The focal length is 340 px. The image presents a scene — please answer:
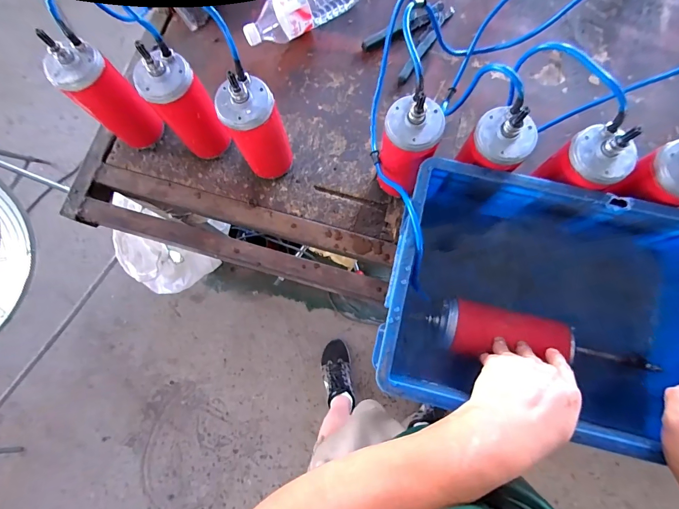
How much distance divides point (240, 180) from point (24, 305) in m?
1.045

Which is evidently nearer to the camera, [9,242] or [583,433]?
[583,433]

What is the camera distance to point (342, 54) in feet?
2.099

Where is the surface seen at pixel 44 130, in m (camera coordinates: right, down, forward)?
(-1.256, -0.529, 1.455)

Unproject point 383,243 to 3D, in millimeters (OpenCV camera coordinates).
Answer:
(73, -18, 569)

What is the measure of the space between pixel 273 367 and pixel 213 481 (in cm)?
44.3

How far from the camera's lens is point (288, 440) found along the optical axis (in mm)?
1241

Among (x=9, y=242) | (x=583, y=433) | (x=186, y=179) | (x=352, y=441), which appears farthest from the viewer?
(x=9, y=242)

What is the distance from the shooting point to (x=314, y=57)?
642mm

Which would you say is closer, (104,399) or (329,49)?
(329,49)

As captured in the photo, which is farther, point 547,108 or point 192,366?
point 192,366

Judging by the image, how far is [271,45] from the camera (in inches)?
25.02

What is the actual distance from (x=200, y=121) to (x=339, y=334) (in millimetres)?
965

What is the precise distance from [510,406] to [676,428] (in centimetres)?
19.3

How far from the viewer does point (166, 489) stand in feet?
3.954

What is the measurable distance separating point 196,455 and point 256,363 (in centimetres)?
37.8

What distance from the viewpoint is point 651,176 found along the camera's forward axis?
423 mm

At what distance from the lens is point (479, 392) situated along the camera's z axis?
0.347 metres

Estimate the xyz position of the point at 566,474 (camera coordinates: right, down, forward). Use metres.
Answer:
(0.791, 0.767, 1.192)

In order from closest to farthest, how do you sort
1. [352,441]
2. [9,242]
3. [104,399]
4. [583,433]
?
[583,433]
[352,441]
[9,242]
[104,399]

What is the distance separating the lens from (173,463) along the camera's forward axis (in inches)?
47.94

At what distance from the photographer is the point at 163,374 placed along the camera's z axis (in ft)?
4.185

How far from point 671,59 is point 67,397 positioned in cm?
188.4
